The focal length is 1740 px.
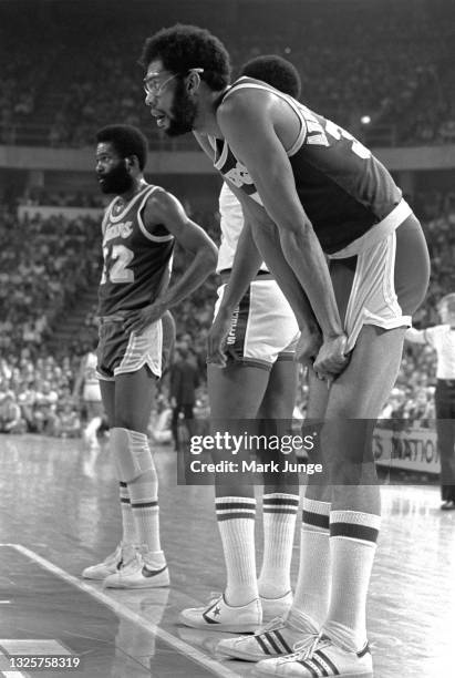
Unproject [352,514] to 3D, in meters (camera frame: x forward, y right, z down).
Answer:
(5.31, 0.38, 0.53)

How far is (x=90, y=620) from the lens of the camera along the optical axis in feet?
21.4

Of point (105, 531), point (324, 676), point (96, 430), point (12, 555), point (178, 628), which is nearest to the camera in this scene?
point (324, 676)

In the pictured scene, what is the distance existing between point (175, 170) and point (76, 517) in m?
45.1

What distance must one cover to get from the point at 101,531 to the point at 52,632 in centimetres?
509

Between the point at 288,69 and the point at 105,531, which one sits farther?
the point at 105,531

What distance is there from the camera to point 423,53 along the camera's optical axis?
57654mm

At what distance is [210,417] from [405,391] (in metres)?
19.3

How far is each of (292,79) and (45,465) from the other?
1381 centimetres

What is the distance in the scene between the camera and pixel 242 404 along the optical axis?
6.83 meters

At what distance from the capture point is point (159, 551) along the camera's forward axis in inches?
329

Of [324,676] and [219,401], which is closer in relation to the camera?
[324,676]

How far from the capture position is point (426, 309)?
41.0m

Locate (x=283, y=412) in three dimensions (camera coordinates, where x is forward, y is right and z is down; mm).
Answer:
(7232, 234, 305)

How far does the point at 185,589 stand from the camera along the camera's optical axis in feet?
26.0

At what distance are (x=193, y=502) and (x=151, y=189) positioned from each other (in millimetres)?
6199

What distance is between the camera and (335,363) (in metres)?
5.38

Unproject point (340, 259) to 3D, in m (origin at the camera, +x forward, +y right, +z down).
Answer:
(5.69, 0.37, -0.26)

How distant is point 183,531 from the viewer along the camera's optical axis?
11.5 metres

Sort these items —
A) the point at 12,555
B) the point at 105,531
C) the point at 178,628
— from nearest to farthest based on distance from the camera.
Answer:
the point at 178,628 < the point at 12,555 < the point at 105,531

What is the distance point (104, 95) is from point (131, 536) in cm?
5276

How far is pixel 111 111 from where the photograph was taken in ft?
195

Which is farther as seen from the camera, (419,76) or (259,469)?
(419,76)
